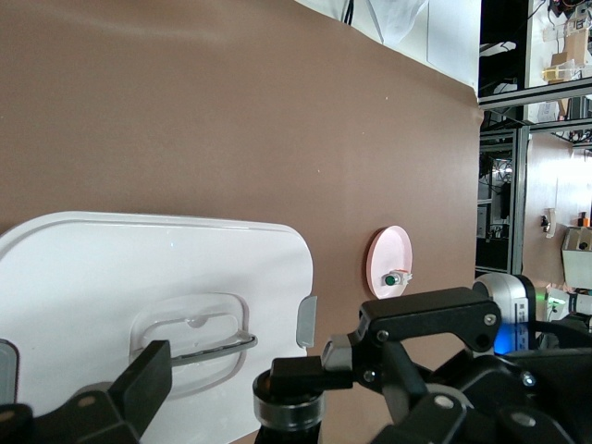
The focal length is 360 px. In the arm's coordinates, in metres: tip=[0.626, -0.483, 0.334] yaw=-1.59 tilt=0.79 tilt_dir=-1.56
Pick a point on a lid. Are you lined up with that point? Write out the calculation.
Lid: at (111, 288)
Where the gripper would land if lowered straight down: (127, 294)
Error right in the image ≈ -0.012 m
Error up in the image ≈ 0.008 m
Image right, in the arm's axes = (cos(yaw), sin(yaw)) = (cos(-1.59), sin(-1.59)) = (-0.019, -1.000)
Image up, in the arm's axes = (-sin(yaw), cos(yaw)) = (1.000, -0.019)
Move = error right × image right + error up × image up = -0.012 × (-0.019, -1.000) + 0.008 × (1.000, -0.019) = (0.008, 0.012) m
Target = tip + move = (0.626, -0.483) + (0.008, 0.012) = (0.634, -0.471) m
Distance to move = √(0.008² + 0.012²) = 0.014 m
Lined up (within 0.02 m)? 0.014 < 0.02, so yes
